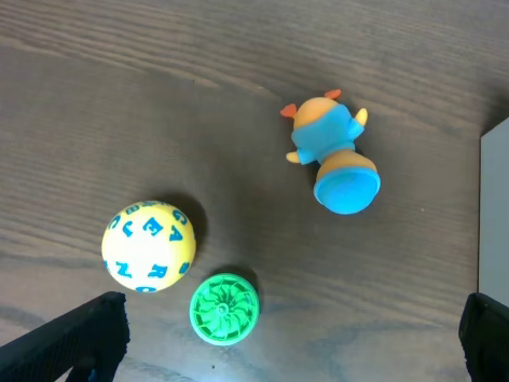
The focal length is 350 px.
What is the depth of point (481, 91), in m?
0.364
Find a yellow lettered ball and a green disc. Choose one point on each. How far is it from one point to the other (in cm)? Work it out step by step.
Yellow lettered ball: pixel (149, 240), depth ≈ 23.5 cm
Green disc: pixel (223, 311), depth ≈ 25.8 cm
Offset in the image plane ≈ 7.2 cm
Depth offset = 25.8 − 23.5 = 2.3 cm
Distance = √(offset in the image plane² + depth offset²) = √(7.2² + 2.3²) = 7.6 cm
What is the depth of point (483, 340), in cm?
7.9
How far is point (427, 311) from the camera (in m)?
0.296
